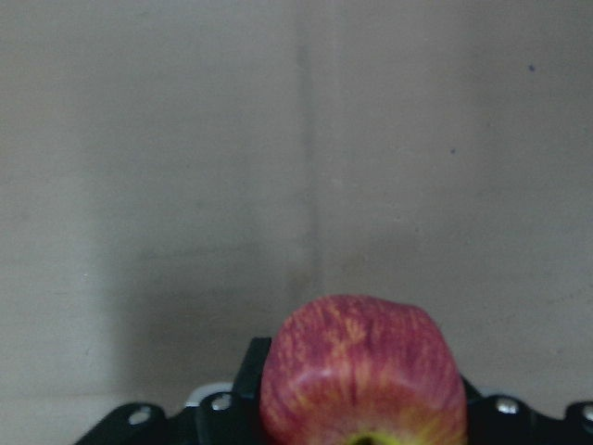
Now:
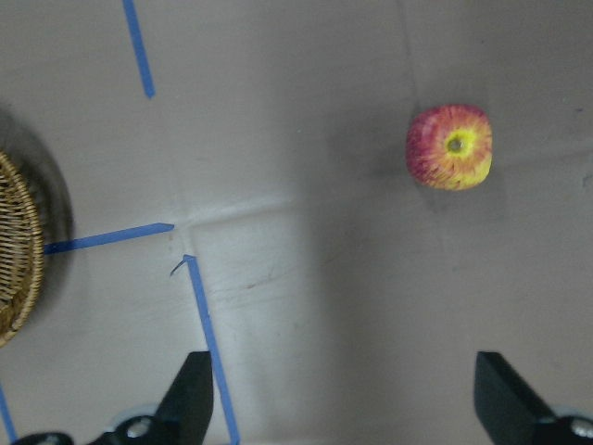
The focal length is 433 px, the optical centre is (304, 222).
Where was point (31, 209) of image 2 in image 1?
out of view
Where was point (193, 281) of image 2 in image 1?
out of view
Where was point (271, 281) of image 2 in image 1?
out of view
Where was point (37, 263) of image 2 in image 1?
out of view
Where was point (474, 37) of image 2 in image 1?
[436, 160]
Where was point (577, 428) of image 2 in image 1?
on the gripper
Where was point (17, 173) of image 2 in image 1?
out of view
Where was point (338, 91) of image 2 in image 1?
[153, 235]
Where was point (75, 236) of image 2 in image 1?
out of view
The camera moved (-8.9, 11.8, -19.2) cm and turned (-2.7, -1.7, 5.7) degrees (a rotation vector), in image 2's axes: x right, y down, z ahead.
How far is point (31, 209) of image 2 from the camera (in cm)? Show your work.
Same point in image 1: out of view, so can't triangulate
Depth by eye ≈ 37.3 cm
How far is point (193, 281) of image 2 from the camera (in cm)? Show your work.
Same point in image 1: out of view, so can't triangulate
Depth by eye ≈ 41.7 cm
